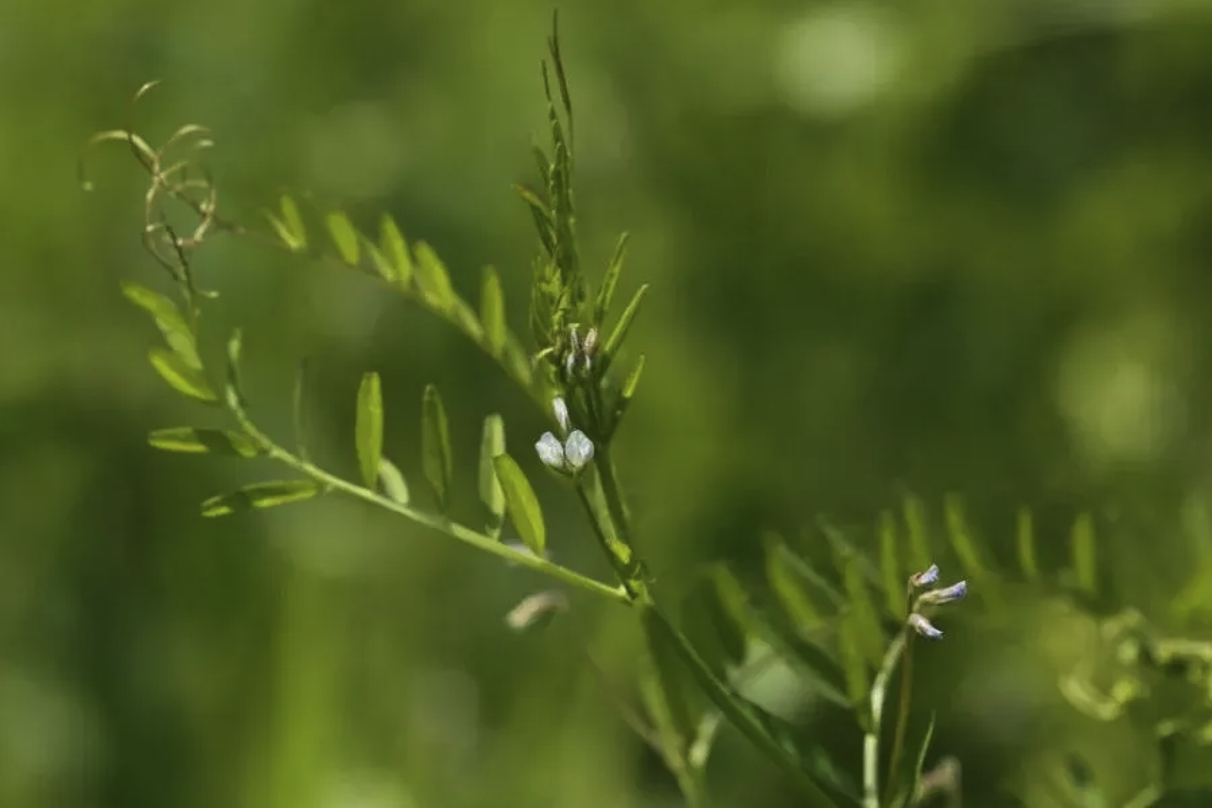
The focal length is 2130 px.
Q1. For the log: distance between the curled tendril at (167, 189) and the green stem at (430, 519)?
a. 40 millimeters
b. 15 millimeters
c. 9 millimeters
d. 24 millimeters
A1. a

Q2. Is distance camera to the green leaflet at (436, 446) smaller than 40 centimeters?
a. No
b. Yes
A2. b

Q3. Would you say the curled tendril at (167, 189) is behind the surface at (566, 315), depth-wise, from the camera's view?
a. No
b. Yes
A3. b

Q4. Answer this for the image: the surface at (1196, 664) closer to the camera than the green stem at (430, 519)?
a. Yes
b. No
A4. b

